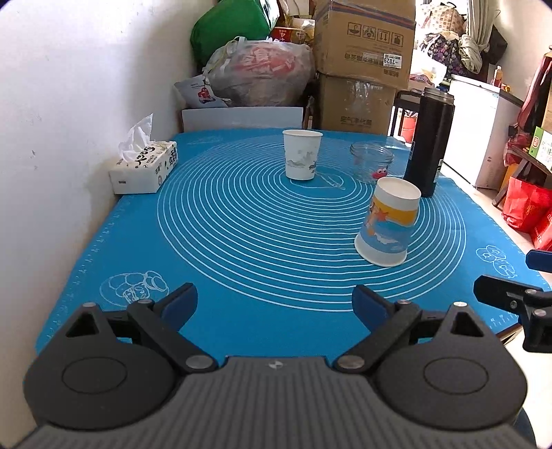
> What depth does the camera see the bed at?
can't see any bed
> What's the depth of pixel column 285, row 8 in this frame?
around 39.3 inches
